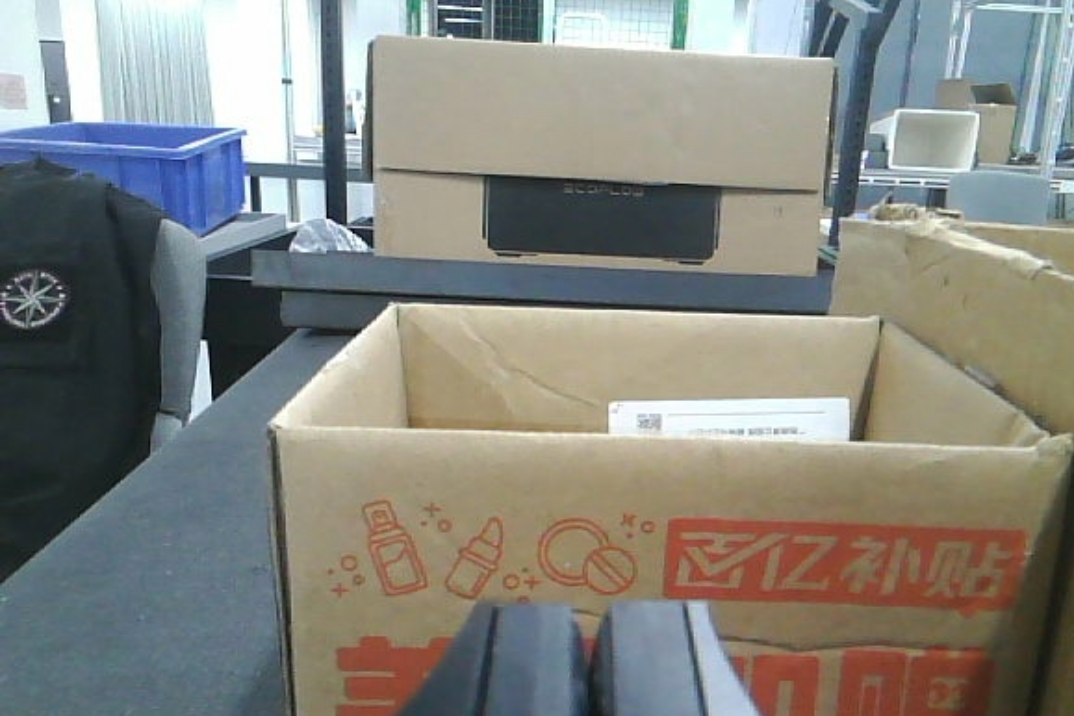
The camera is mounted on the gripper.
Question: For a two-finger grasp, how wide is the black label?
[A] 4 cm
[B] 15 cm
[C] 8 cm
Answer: [C] 8 cm

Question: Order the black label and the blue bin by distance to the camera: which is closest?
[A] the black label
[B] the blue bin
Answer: [A] the black label

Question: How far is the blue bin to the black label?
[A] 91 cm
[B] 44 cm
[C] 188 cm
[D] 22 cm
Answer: [A] 91 cm

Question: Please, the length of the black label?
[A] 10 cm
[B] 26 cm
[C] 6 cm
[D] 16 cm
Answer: [B] 26 cm

